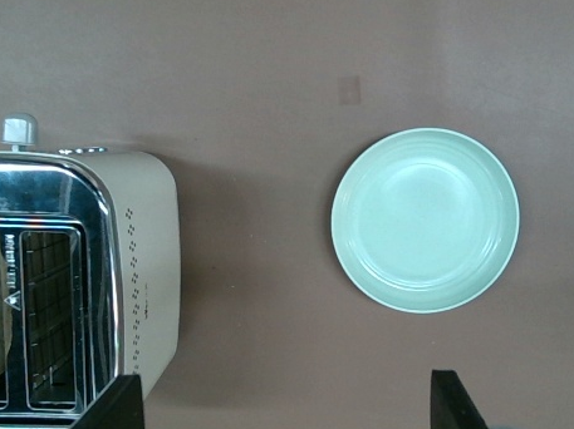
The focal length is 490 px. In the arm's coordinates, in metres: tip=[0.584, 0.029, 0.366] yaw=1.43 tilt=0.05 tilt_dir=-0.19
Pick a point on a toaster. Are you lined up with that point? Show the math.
Toaster: pixel (140, 257)
Spot straight below the gripper: (312, 209)
Error right in the image ≈ -0.140 m
Error up in the image ≈ -0.016 m
Image right, in the arm's axes = (cos(yaw), sin(yaw)) = (cos(1.43), sin(1.43)) = (0.140, 0.990)
Image up, in the arm's axes = (-sin(yaw), cos(yaw)) = (-0.990, 0.140)
Move = error right × image right + error up × image up = -0.140 × (0.140, 0.990) + (-0.016) × (-0.990, 0.140) = (-0.004, -0.141) m
New position = tip + move = (0.584, 0.029) + (-0.004, -0.141) = (0.580, -0.112) m
Length of the move = √((-0.004)² + (-0.141)²) = 0.141 m
Lined up (within 0.02 m)? 0.141 ≥ 0.02, so no
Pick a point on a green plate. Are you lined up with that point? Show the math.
Green plate: pixel (425, 220)
Spot straight below the gripper: (312, 209)
Error right in the image ≈ 0.122 m
Error up in the image ≈ -0.013 m
Image right, in the arm's axes = (cos(yaw), sin(yaw)) = (cos(1.43), sin(1.43)) = (0.140, 0.990)
Image up, in the arm's axes = (-sin(yaw), cos(yaw)) = (-0.990, 0.140)
Move = error right × image right + error up × image up = 0.122 × (0.140, 0.990) + (-0.013) × (-0.990, 0.140) = (0.030, 0.119) m
New position = tip + move = (0.584, 0.029) + (0.030, 0.119) = (0.614, 0.148) m
Length of the move = √(0.030² + 0.119²) = 0.123 m
Lined up (within 0.02 m)? 0.123 ≥ 0.02, so no
